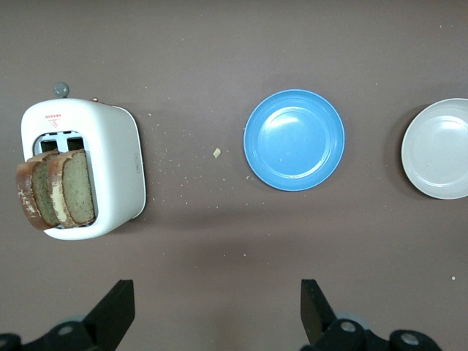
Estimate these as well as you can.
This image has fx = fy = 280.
Question: Determine if the end effector, advanced 9.7 centimeters along its pointing direction, would still be short of the bread slice seen at [31, 172]. Answer in JSON.
Answer: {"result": true}

Question: 10 centimeters forward along the gripper axis — would that still leave it short of the toaster? Answer in JSON.
Answer: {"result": true}

Question: To center the gripper on the toaster, go left or right? Answer in JSON.
Answer: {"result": "left"}

